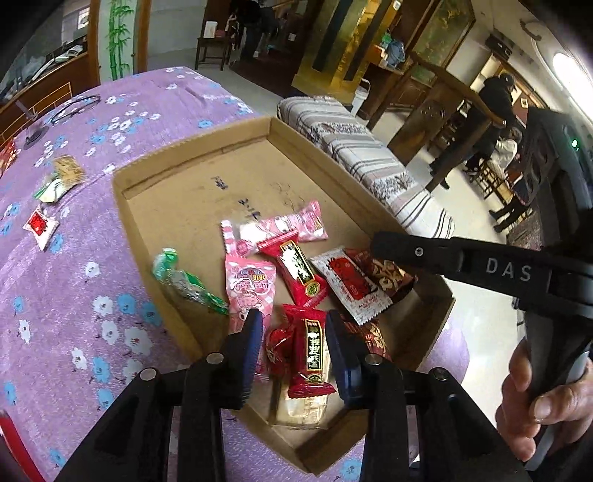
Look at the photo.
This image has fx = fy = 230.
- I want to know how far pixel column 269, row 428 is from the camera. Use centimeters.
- Approximately 13.3 centimeters.
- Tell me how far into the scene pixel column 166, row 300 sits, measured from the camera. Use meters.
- Somewhere near 0.150 meters.
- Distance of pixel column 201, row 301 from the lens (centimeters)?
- 16.1 centimeters, roughly.
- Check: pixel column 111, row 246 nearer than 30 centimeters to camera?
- yes
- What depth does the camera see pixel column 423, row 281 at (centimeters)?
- Maybe 20.9 centimeters.
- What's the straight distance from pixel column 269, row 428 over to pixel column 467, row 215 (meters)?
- 2.653 meters or so.
